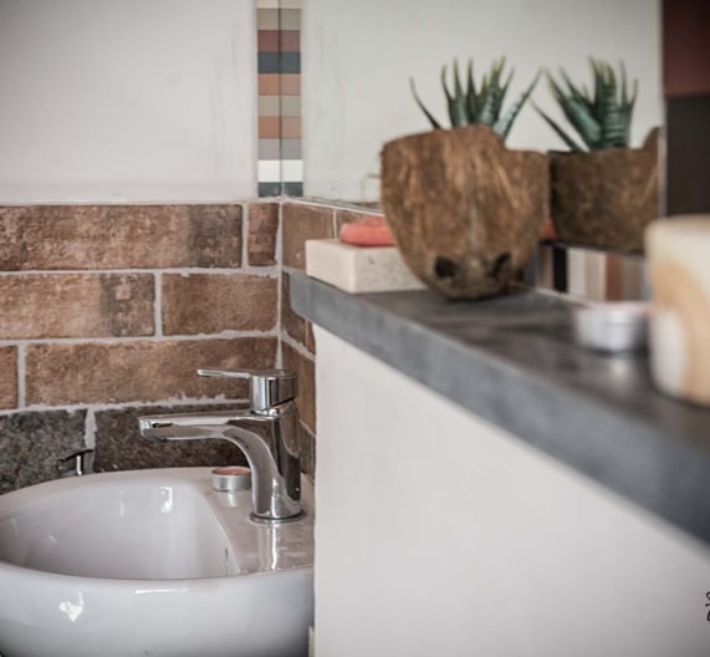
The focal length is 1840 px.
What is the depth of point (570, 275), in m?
1.14
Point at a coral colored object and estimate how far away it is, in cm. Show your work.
Position in the image: (367, 232)
Opposite edges: (341, 232), (391, 233)
Span in the image = sqrt((391 - 341)^2 + (233 - 232)^2) = 50 px
True span ≈ 3.4 cm
Depth = focal length * true span / span in the image = 1840 * 3.4 / 50 = 125.1 cm
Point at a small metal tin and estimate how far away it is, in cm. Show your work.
Position in the image: (612, 326)
Opposite edges: (573, 326), (647, 325)
Span in the image = sqrt((647 - 573)^2 + (326 - 325)^2) = 74 px
True span ≈ 4.0 cm
Depth = focal length * true span / span in the image = 1840 * 4.0 / 74 = 99.5 cm
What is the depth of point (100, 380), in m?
1.92
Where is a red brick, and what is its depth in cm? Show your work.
Position in the image: (139, 370)
Opposite edges: (27, 377), (274, 360)
Span in the image = sqrt((274 - 27)^2 + (377 - 360)^2) = 248 px
True span ≈ 25.8 cm
Depth = focal length * true span / span in the image = 1840 * 25.8 / 248 = 191.4 cm
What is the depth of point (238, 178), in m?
1.95
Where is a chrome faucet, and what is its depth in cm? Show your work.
Position in the image: (251, 437)
Opposite edges: (198, 373), (302, 512)
Span in the image = sqrt((302 - 198)^2 + (512 - 373)^2) = 174 px
True span ≈ 15.7 cm
Depth = focal length * true span / span in the image = 1840 * 15.7 / 174 = 166.0 cm
